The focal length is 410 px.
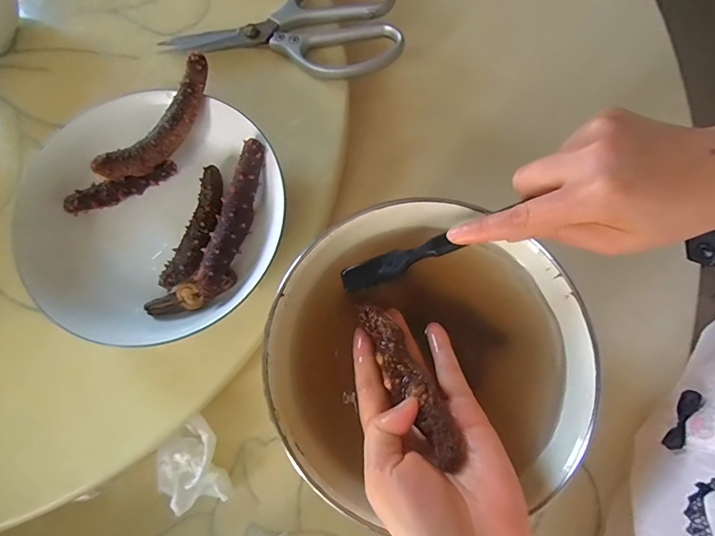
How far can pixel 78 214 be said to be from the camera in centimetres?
29.8

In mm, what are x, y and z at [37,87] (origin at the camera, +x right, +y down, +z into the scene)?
(-273, -154, 350)

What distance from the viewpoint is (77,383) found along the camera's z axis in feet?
0.996

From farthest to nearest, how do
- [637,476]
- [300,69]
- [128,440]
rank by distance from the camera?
[300,69] > [128,440] > [637,476]

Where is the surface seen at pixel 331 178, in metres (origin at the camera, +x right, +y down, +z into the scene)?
(-0.021, -0.071, 0.326)

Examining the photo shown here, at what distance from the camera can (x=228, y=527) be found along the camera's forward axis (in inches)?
12.06

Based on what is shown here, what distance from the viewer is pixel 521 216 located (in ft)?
0.768

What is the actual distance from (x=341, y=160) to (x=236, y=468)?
9.99 inches

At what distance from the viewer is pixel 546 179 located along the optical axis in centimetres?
23.8

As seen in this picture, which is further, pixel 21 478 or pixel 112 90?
pixel 112 90

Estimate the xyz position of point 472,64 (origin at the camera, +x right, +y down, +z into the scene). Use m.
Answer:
(0.110, -0.194, 0.391)

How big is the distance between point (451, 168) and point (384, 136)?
67 millimetres

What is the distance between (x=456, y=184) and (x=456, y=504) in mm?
250

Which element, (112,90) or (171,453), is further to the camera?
(112,90)

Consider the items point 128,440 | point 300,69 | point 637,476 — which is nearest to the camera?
point 637,476

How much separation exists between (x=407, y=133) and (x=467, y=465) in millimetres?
274

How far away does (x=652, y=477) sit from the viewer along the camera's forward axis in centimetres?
25.3

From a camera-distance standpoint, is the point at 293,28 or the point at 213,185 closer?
the point at 213,185

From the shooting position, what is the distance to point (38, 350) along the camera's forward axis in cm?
30.4

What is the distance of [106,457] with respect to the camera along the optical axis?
0.295 m

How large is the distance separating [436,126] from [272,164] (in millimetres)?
167

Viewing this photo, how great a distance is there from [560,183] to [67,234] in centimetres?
32.8

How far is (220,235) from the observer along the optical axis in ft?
0.928
